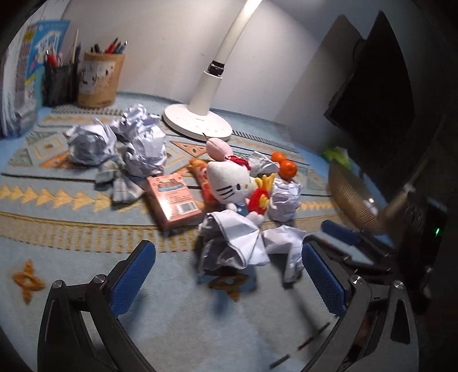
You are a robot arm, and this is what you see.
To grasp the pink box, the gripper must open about 4.8cm.
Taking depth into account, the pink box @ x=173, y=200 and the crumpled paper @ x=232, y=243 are 7.8cm apart.
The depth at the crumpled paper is 13.1cm.
